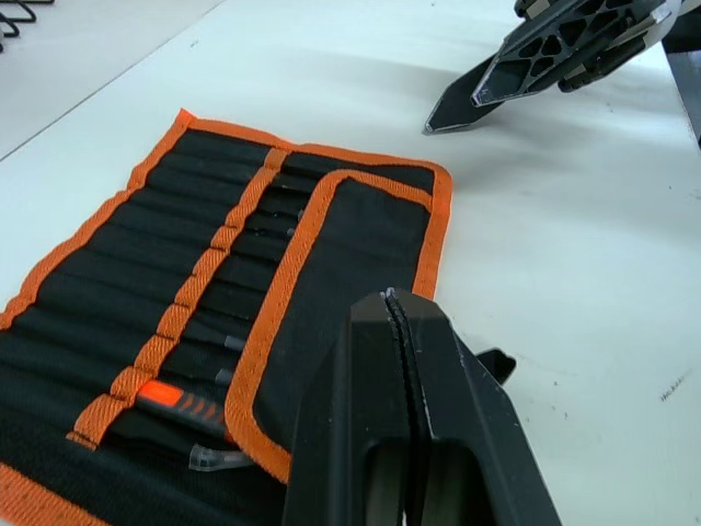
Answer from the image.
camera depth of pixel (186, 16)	398mm
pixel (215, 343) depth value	165mm
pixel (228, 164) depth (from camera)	233mm
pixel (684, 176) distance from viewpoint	235mm
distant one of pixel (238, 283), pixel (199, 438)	pixel (238, 283)
